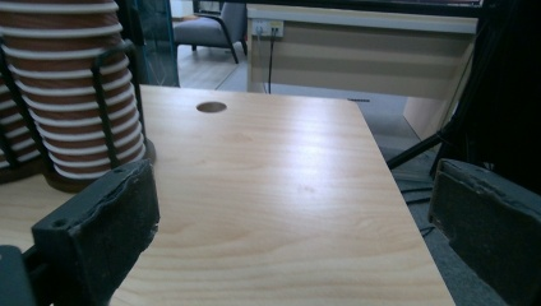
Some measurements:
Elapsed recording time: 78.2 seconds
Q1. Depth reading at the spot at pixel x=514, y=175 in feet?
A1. 3.8 ft

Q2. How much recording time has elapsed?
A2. 78.2 seconds

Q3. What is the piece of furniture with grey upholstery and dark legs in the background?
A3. A grey chair

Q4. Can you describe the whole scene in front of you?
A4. I'm looking over a light wood-grain tabletop with a round hole near its far edge, and my dark gripper jaws show at both sides. On the left stand brown ribbed cylinders with pale bands and dark frames. Beyond the table there is another pale desk, a grey chair and some dark equipment with cables on the floor.

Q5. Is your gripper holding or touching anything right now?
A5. No, the jaws are open and nothing is between them except a view of the table.

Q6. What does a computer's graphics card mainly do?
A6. It processes and renders the images shown on the computer's display.

